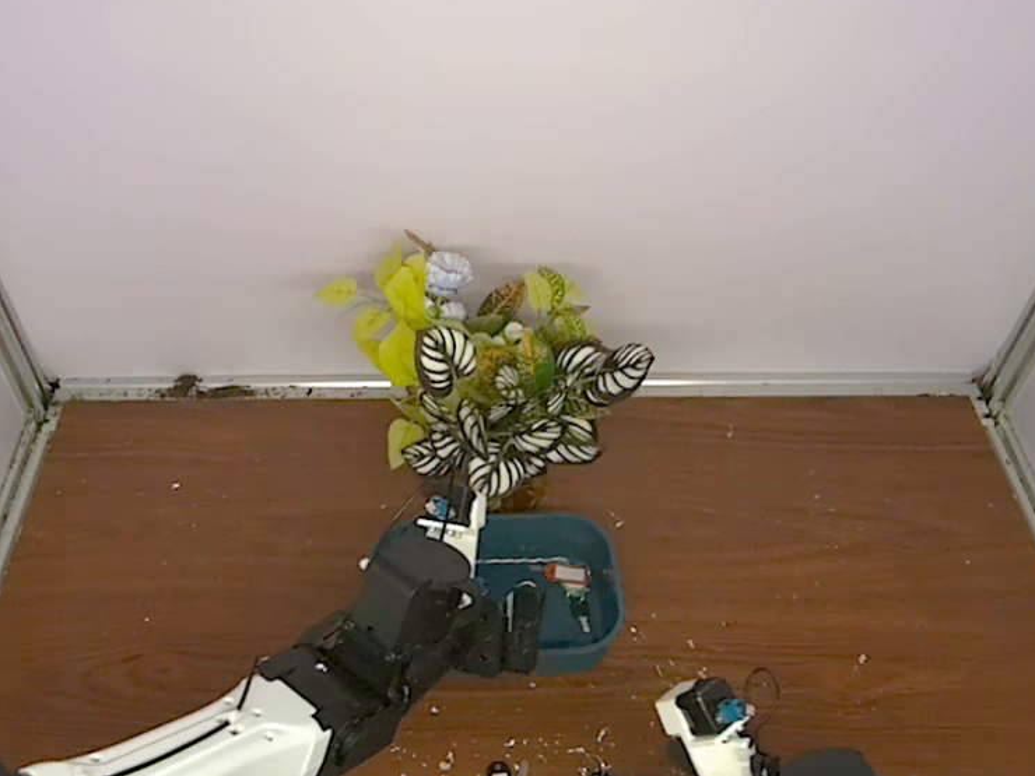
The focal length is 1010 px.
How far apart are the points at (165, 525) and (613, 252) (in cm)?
58.1
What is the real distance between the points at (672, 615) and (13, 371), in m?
0.823
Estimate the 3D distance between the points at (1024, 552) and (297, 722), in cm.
87.9
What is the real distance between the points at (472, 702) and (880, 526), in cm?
49.5
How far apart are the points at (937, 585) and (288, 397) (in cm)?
77.6
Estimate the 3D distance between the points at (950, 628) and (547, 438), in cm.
47.9
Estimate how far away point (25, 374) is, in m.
1.236
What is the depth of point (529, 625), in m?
0.779
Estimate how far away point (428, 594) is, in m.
0.657
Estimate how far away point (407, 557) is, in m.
0.675
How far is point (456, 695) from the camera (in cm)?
97.9
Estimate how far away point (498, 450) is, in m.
0.895
